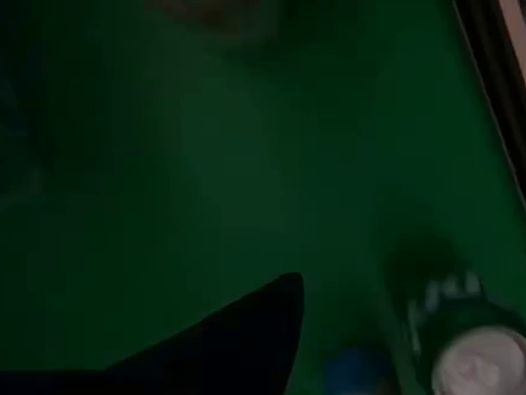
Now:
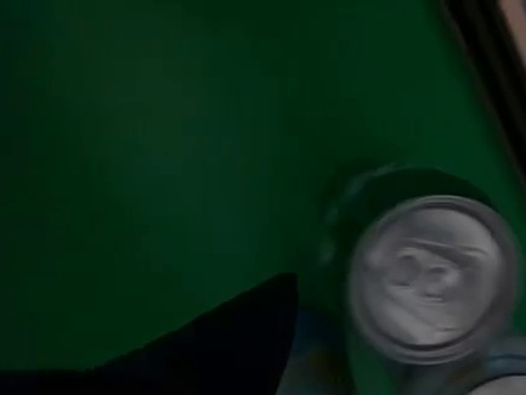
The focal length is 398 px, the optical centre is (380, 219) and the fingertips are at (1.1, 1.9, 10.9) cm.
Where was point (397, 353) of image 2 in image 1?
out of view
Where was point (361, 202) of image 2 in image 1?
[441, 320]
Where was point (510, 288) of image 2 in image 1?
out of view
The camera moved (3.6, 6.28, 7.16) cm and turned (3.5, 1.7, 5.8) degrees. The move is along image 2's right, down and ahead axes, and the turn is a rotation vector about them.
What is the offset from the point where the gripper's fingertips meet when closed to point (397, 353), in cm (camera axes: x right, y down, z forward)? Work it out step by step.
Same point in image 1: out of view, so can't triangulate
Depth by eye ≈ 12.2 cm
Right of the camera = (x − centre x) × depth / focal length = (397 − 380) × 12.2 / 398 = 0.5 cm
Down from the camera = (y − centre y) × depth / focal length = (353 − 219) × 12.2 / 398 = 4.1 cm
From the fingertips = (right, down, depth) − fingertips = (0.5, 4.1, 12.2) − (1.1, 1.9, 10.9) = (-0.6, 2.2, 1.3) cm
Would the fingertips close on that exact spot? no
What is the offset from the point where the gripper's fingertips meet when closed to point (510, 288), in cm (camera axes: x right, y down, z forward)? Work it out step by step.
Same point in image 1: out of view, so can't triangulate
Depth by eye ≈ 12.4 cm
Right of the camera = (x − centre x) × depth / focal length = (510 − 380) × 12.4 / 398 = 4.1 cm
Down from the camera = (y − centre y) × depth / focal length = (288 − 219) × 12.4 / 398 = 2.1 cm
From the fingertips = (right, down, depth) − fingertips = (4.1, 2.1, 12.4) − (1.1, 1.9, 10.9) = (3.0, 0.2, 1.5) cm
Would the fingertips close on that exact spot? maybe
